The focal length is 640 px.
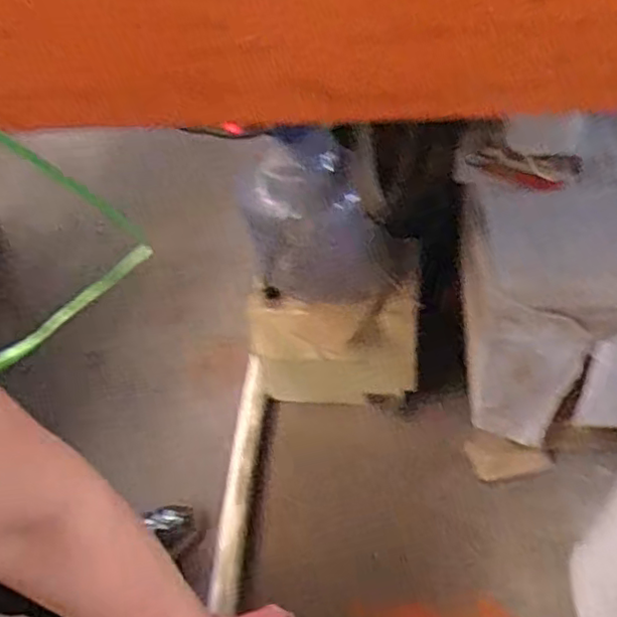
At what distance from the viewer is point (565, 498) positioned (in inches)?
42.99

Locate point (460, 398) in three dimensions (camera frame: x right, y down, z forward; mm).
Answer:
(287, 168, 1194)

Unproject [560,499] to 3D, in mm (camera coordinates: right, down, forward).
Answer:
(438, 332, 1095)

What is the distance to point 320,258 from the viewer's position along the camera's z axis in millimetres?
1032

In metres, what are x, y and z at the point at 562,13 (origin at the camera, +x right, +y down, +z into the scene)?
(0.139, -0.161, 0.333)

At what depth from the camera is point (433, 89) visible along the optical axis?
0.39 meters

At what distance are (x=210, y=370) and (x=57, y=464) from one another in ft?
3.37

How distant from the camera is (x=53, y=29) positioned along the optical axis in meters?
0.40

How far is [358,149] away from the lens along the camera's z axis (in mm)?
913

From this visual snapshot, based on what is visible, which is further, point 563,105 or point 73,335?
point 73,335

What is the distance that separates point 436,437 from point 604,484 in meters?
0.30

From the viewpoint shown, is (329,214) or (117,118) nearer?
(117,118)

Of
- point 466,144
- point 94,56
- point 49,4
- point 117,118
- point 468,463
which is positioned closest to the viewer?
point 49,4

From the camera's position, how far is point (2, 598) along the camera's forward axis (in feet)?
2.42

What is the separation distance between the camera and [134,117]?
459 mm

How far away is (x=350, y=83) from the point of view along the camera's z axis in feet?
1.30

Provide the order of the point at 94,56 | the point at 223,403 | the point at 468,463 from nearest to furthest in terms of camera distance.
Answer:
the point at 94,56 → the point at 468,463 → the point at 223,403

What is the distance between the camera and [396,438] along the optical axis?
123.0 cm

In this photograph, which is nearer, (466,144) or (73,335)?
(466,144)

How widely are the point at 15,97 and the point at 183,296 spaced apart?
1.01 m

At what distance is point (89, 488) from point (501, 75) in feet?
1.15

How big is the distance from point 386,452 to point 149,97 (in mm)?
927

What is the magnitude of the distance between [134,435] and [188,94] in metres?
1.04
